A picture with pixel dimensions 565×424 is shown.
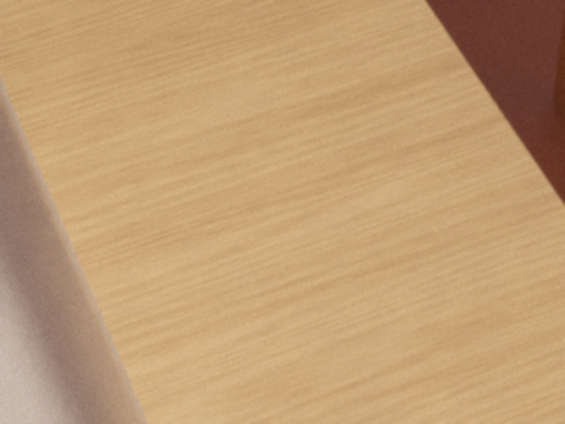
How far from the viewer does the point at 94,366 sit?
69.0cm

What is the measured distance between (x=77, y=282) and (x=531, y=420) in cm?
46.8

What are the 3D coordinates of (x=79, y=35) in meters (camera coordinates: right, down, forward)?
(-0.126, -0.109, 1.265)

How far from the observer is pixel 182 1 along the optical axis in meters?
1.282

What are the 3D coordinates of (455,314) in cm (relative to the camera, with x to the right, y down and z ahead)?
(9.5, 5.6, 112.5)

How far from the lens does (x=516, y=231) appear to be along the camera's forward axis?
45.71 inches

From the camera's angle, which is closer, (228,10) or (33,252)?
(33,252)

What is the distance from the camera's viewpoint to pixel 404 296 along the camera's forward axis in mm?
1133

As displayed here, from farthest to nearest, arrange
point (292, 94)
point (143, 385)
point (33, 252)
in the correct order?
point (292, 94)
point (143, 385)
point (33, 252)

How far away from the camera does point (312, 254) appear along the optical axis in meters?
1.153

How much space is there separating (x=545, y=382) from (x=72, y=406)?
0.463 meters

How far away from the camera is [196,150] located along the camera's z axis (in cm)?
120.4

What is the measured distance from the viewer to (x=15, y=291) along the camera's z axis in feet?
2.051

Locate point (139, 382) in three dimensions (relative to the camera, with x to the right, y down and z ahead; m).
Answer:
(-0.077, 0.091, 1.100)

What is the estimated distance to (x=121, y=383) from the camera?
0.719 metres

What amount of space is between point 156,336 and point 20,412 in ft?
1.486

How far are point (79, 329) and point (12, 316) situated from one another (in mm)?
44

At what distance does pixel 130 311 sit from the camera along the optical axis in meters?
1.130

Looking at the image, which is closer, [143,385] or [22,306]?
[22,306]

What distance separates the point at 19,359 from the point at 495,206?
0.569 m

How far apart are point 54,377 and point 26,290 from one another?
0.157ft

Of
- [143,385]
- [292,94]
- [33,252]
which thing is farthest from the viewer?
[292,94]
